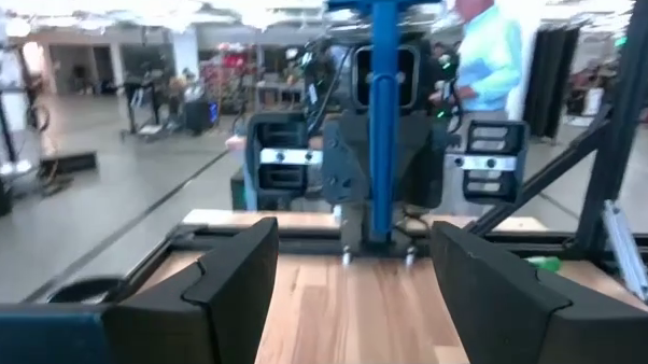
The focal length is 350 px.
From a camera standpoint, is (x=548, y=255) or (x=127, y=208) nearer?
(x=548, y=255)

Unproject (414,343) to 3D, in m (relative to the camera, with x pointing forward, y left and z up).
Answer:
(0.418, -0.110, -0.194)

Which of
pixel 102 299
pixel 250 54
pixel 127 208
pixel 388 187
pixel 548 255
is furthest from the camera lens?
pixel 250 54

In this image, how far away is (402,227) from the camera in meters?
0.67

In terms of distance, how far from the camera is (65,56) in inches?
193.66

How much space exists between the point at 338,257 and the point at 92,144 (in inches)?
218.49

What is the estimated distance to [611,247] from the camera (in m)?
0.57

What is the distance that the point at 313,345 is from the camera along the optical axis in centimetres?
41.4

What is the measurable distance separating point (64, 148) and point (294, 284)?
16.946ft

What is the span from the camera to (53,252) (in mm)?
2370

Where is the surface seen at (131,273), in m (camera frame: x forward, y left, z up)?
(0.521, 0.288, -0.137)

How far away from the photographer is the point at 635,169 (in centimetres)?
370.7

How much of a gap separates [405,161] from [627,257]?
54.5 cm

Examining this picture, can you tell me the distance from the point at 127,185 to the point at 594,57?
19.076ft

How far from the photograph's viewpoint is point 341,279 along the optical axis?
1.797 feet

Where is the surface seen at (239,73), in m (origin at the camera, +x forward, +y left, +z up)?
(4.901, 1.190, 1.525)

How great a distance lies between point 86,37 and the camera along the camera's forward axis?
16.222 feet

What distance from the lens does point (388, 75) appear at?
128mm

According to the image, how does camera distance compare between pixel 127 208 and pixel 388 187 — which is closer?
pixel 388 187

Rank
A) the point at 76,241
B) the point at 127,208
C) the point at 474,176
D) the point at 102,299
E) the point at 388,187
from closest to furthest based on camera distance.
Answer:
1. the point at 388,187
2. the point at 474,176
3. the point at 102,299
4. the point at 76,241
5. the point at 127,208

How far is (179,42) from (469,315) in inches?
219.00

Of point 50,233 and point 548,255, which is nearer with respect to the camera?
point 548,255

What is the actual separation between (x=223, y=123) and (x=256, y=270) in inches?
210.78
